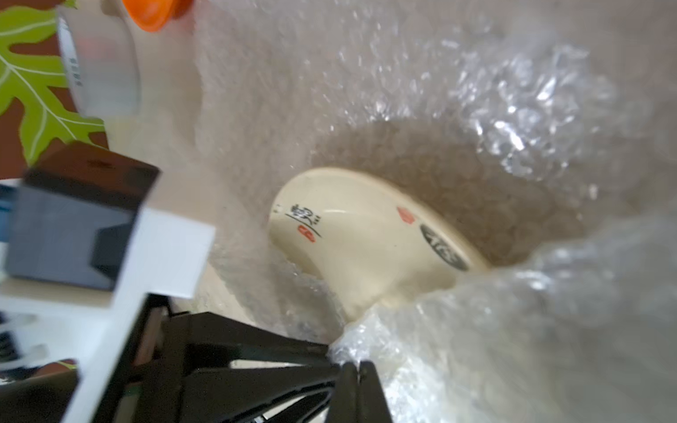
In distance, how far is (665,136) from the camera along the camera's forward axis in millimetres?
69

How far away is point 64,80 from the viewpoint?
474mm

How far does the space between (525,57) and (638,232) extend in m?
0.06

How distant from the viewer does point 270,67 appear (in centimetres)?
16.8

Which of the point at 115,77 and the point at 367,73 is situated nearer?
the point at 367,73

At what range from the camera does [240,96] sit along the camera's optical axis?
19.5 centimetres

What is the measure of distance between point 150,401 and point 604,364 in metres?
0.15

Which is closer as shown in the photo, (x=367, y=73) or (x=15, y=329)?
(x=15, y=329)

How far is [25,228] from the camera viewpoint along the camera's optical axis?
0.08 meters

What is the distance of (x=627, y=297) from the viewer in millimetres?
80

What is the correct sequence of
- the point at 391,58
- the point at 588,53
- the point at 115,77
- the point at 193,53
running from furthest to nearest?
the point at 115,77
the point at 193,53
the point at 391,58
the point at 588,53

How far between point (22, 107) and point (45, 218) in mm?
550

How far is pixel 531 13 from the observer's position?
0.269 feet

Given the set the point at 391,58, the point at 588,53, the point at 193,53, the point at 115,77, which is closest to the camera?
the point at 588,53

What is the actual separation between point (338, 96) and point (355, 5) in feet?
0.11

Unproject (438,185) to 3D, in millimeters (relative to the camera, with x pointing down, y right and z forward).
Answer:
(-9, 39, 113)

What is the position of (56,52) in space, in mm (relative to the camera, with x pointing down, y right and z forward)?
(-219, -415, 462)

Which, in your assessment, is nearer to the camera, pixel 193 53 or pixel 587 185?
pixel 587 185

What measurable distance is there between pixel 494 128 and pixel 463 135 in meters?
0.01

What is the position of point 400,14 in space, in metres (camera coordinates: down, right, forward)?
(-0.068, 0.023, 0.109)

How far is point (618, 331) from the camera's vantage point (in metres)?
0.08

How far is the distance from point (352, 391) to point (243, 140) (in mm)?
167

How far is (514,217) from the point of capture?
96mm
